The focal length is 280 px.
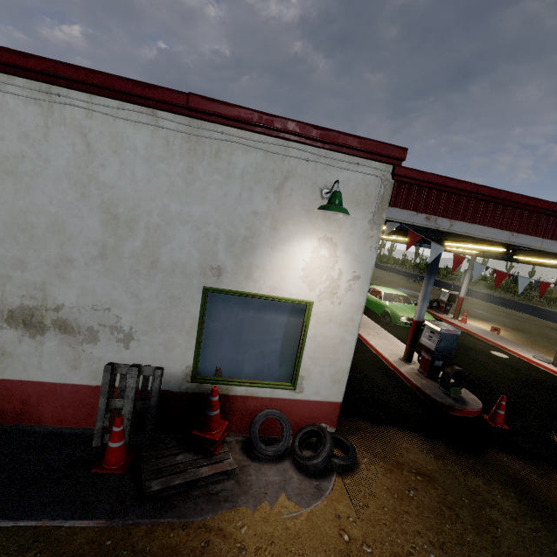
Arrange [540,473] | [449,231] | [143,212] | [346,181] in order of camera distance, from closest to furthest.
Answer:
1. [143,212]
2. [346,181]
3. [449,231]
4. [540,473]

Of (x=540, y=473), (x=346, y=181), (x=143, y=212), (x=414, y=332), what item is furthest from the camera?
(x=414, y=332)

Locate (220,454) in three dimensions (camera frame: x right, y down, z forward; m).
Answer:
(-0.87, 2.65, 4.22)

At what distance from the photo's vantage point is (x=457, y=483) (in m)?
4.65

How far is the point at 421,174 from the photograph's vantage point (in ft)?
14.0

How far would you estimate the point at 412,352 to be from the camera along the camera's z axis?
8.68m

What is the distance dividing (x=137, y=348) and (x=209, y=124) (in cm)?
339

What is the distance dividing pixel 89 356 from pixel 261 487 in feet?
10.3

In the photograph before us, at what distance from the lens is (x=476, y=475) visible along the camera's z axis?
4.91 m

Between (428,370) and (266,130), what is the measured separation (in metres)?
7.58

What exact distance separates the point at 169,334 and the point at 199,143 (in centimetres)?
279

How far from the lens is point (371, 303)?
1449 centimetres

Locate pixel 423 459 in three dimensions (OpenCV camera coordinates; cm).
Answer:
(260, 324, 502)

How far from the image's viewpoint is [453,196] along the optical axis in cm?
452

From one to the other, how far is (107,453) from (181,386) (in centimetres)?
121

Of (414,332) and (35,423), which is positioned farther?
(414,332)

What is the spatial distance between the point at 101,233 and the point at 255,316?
2483 millimetres

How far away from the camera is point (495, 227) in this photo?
15.6 ft

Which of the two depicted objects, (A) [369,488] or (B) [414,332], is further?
(B) [414,332]

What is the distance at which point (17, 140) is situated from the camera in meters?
3.49

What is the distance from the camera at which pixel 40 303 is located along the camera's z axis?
12.8ft

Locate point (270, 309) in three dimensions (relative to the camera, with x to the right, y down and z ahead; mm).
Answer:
(-126, 488, 4477)

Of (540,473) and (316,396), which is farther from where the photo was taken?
(540,473)
